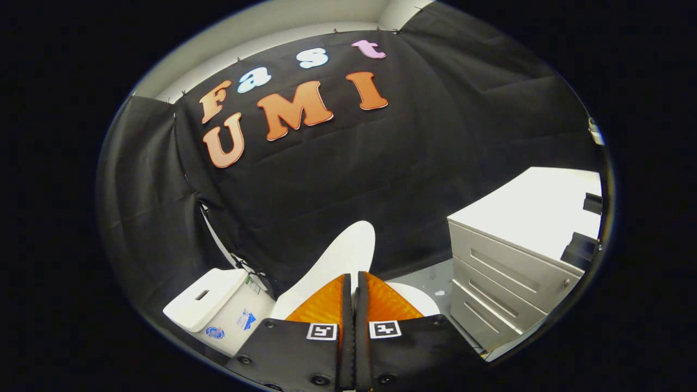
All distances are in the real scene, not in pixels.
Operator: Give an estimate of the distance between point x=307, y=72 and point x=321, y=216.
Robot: 1.071 meters
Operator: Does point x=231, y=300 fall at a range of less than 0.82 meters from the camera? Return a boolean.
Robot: true
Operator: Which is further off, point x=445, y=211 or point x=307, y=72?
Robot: point x=445, y=211
